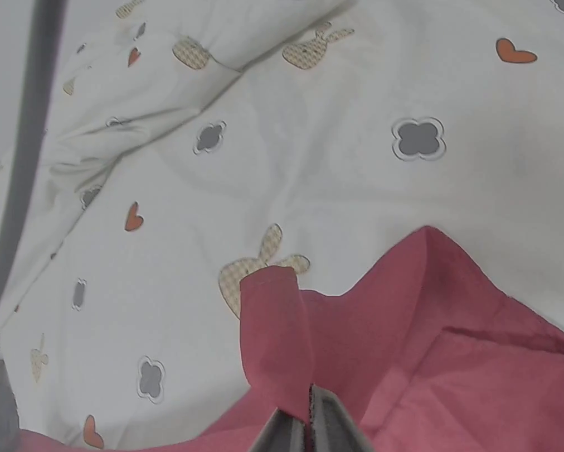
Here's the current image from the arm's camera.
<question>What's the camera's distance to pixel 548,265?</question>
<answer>14.5 cm</answer>
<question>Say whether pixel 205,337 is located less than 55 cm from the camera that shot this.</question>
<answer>yes</answer>
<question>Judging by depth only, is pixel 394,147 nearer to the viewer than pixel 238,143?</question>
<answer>yes</answer>
